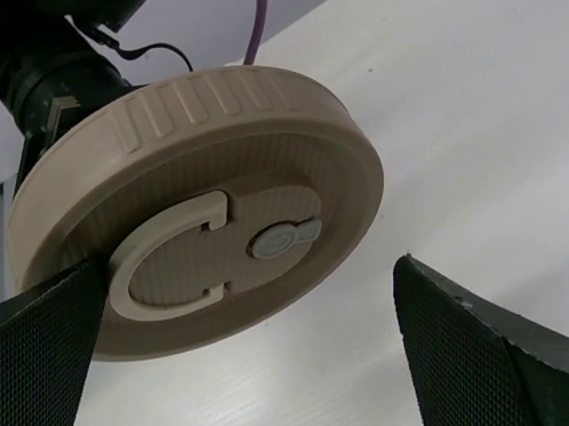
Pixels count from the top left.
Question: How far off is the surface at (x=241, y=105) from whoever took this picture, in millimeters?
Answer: approximately 127mm

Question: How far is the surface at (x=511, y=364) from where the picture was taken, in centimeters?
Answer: approximately 8.6cm

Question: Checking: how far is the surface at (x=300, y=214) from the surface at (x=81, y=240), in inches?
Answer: approximately 2.7in

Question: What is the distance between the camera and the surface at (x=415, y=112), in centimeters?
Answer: approximately 42.3cm

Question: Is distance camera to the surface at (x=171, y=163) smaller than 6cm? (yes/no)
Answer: no

